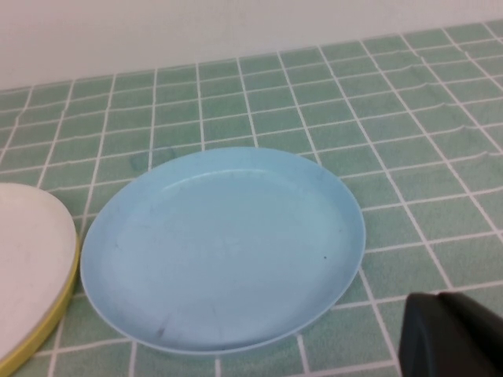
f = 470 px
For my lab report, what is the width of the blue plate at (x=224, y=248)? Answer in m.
0.190 metres.
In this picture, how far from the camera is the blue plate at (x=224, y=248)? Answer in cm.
33.3 centimetres.
